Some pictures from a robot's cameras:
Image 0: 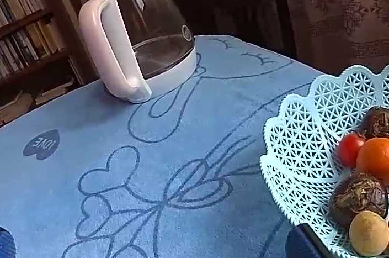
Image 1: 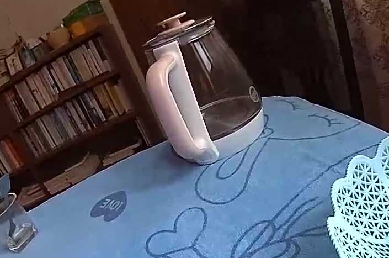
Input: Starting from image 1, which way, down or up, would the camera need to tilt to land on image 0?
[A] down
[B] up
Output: [A] down
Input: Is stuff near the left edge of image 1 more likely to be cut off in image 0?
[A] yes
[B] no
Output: [A] yes
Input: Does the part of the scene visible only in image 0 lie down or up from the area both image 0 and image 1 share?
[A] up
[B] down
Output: [B] down
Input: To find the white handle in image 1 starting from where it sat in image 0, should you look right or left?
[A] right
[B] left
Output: [A] right
